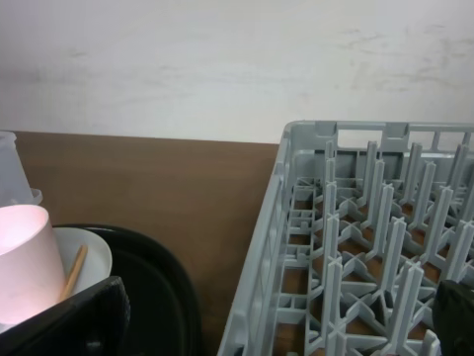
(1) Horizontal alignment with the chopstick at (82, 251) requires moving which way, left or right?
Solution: left
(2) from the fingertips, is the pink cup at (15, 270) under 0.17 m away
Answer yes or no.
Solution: no
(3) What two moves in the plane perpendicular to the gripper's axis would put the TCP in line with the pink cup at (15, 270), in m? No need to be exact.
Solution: left 0.21 m / down 0.10 m
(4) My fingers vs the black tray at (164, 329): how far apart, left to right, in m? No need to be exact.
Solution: left 0.10 m
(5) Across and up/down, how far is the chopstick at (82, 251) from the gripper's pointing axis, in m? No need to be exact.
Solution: left 0.21 m / down 0.15 m
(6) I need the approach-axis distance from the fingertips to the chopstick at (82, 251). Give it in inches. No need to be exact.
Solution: 8 in
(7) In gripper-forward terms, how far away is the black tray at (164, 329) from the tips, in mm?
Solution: 125 mm
